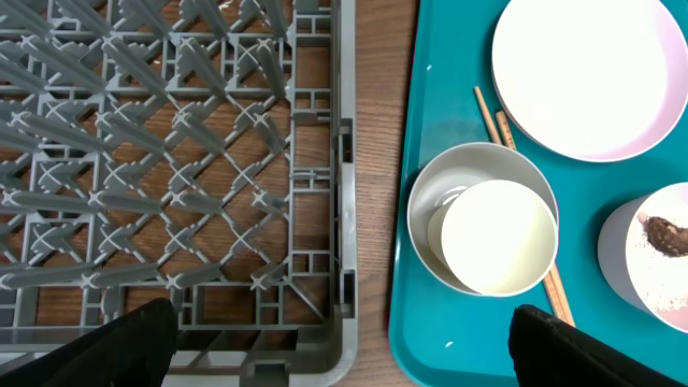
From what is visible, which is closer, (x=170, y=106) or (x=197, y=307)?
(x=197, y=307)

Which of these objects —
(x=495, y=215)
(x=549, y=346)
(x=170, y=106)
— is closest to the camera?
(x=549, y=346)

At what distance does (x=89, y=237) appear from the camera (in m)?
0.29

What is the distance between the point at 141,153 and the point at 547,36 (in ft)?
1.30

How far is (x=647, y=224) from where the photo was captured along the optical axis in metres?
0.31

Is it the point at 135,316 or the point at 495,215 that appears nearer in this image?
the point at 135,316

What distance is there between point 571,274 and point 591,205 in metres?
0.07

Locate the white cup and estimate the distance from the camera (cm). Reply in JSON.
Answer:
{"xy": [500, 237], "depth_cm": 23.4}

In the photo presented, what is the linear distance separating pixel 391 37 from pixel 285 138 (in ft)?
0.47

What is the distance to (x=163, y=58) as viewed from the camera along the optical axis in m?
0.31

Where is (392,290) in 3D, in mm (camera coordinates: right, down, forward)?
(40, 82, 297)

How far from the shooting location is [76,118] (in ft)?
0.99

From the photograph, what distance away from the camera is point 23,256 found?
28.6 cm

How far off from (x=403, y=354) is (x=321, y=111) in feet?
0.72

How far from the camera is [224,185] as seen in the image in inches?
12.24

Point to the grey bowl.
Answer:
(431,204)

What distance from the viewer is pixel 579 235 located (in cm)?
31.9

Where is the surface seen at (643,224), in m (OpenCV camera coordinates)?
(0.265, 0.026, 0.307)

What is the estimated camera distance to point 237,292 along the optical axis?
11.61 inches
